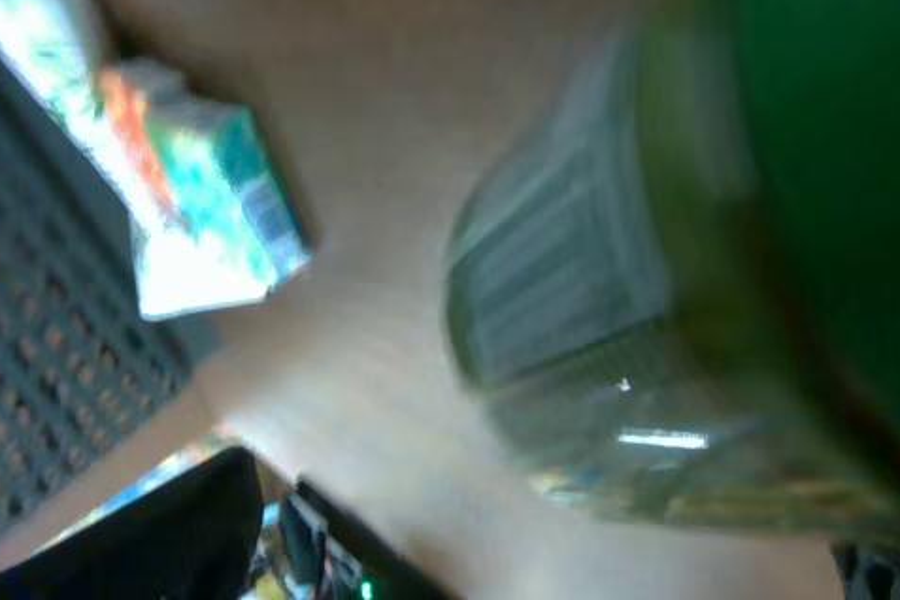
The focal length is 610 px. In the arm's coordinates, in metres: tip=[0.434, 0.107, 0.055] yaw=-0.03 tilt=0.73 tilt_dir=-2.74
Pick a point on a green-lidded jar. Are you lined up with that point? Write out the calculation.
Green-lidded jar: pixel (797, 291)
Where the gripper would land if lowered straight down: (682, 321)
Offset right in the picture ~ 0.018 m
Offset up in the picture ~ 0.020 m
Picture right, in the arm's axes = (cos(yaw), sin(yaw)) = (cos(-0.03), sin(-0.03)) = (1.000, -0.030)
Picture up, in the arm's axes = (-sin(yaw), cos(yaw)) = (0.030, 1.000)
Move = offset right * picture right + offset up * picture up = 0.018 * (1.000, -0.030) + 0.020 * (0.030, 1.000) = (0.019, 0.019) m
Target = tip + move = (0.434, 0.107) + (0.019, 0.019) = (0.453, 0.126) m
Distance to move = sqrt(0.019**2 + 0.019**2) = 0.027 m
Lined up (within 0.02 m)? 0.027 >= 0.02, so no
